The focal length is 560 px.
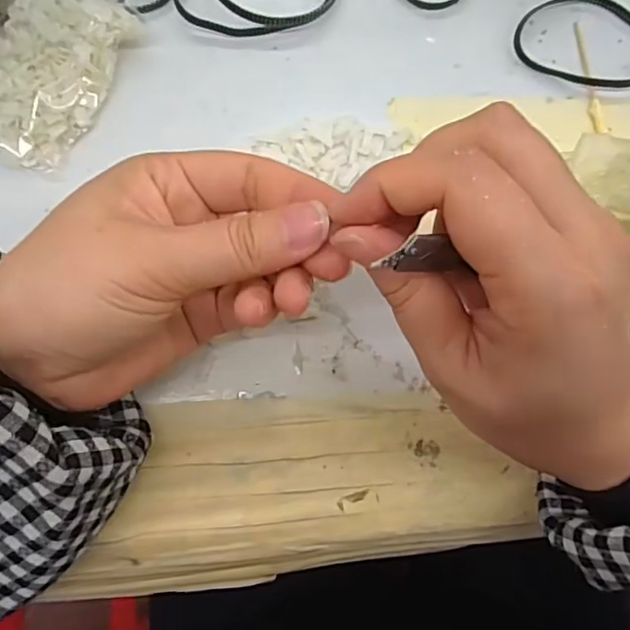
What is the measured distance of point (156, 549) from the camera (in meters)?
0.224

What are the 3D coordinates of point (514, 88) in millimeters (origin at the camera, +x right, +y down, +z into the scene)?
(95, -109, 271)

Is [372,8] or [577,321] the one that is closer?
[577,321]

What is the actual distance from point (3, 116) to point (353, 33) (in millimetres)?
162

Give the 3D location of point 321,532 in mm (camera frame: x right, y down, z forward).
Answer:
(3, 90, 231)

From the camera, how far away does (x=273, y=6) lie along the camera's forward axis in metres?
0.263

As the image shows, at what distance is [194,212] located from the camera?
7.65 inches

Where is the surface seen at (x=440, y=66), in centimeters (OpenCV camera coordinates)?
(6.0, -11.9, 27.1)

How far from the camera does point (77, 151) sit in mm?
247

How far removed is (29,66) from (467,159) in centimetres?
20.4

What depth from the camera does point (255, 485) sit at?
22.7cm

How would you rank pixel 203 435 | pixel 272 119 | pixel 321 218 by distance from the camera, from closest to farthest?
pixel 321 218, pixel 203 435, pixel 272 119

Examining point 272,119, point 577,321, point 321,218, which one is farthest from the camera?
point 272,119

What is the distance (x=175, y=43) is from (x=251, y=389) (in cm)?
16.0

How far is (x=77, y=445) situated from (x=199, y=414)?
6.8cm

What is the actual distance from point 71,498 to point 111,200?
0.305 ft

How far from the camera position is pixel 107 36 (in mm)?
244

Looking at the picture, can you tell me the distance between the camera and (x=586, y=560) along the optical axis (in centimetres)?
19.4

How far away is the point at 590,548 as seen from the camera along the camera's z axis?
0.620 ft

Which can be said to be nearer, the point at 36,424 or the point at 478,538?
the point at 36,424

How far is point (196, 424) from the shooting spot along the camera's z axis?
232 mm

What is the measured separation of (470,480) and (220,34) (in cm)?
23.1

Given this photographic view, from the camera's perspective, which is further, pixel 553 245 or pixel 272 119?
pixel 272 119
